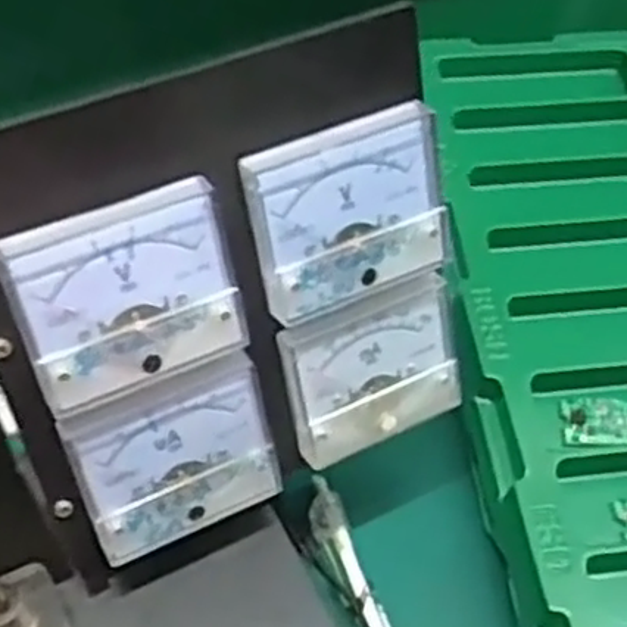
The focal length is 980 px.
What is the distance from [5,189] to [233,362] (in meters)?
0.091

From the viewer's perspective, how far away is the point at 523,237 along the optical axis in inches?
18.55

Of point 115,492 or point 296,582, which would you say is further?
point 296,582

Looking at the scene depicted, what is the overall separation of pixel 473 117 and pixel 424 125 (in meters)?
0.211

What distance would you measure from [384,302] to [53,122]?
0.418 ft

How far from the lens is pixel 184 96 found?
288 millimetres

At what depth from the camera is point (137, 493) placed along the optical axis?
1.079 feet

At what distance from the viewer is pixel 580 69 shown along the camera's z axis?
557 mm

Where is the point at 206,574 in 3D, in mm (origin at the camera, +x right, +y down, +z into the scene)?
(-39, 96, 362)

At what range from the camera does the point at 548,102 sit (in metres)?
0.533

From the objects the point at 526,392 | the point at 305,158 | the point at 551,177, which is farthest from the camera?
the point at 551,177

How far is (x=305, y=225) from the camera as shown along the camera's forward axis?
315mm

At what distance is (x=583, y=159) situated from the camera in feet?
1.653

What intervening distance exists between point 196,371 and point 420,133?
0.348ft

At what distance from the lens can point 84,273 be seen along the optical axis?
287 millimetres

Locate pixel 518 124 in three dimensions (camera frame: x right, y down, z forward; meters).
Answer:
(0.110, -0.101, 0.524)

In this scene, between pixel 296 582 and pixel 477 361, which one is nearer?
pixel 296 582

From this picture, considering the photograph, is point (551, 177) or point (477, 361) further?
point (551, 177)

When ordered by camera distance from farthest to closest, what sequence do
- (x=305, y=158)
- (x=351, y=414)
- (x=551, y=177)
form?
(x=551, y=177)
(x=351, y=414)
(x=305, y=158)

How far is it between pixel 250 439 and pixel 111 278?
0.082 meters

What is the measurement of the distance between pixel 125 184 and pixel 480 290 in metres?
0.208

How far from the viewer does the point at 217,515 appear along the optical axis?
340mm

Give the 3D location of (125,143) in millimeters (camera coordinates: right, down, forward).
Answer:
(-54, -49, 284)
